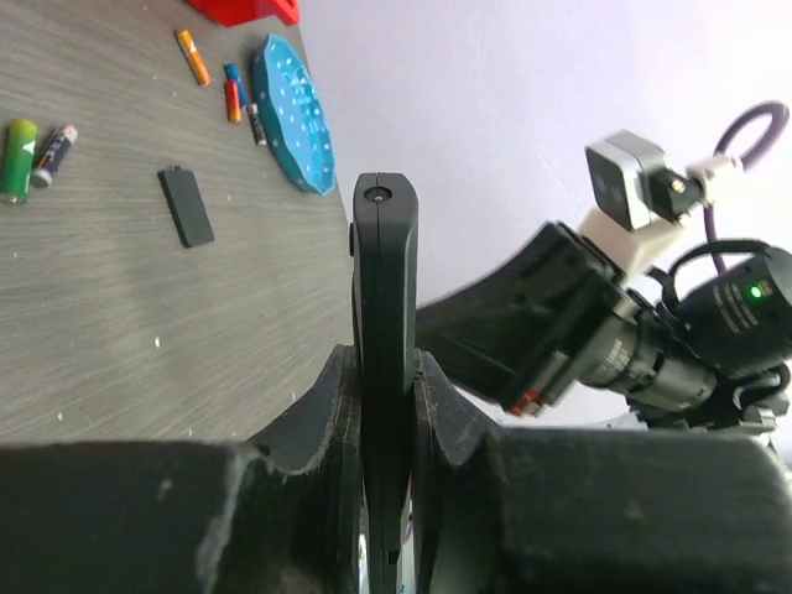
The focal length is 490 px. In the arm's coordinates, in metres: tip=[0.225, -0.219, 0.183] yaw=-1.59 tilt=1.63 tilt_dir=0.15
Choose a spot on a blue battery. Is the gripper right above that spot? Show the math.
Blue battery: pixel (232, 71)
Where the gripper would land: left of the image
Error right in the image ≈ -0.028 m (as if seen from straight overhead; perspective puts the point's pixel right of the landing spot)
Error up in the image ≈ 0.407 m
Image right, in the arm's axes = (cos(yaw), sin(yaw)) = (cos(-1.59), sin(-1.59)) = (-0.019, -1.000)
Image up, in the arm's axes = (-sin(yaw), cos(yaw)) = (1.000, -0.019)
Move = error right × image right + error up × image up = -0.028 × (-0.019, -1.000) + 0.407 × (1.000, -0.019) = (0.408, 0.020) m
Goal = tip + move = (0.225, -0.219) + (0.408, 0.020) = (0.633, -0.199) m
Length of the move = √(0.408² + 0.020²) = 0.408 m
Lined up (within 0.02 m)? 0.408 ≥ 0.02, so no
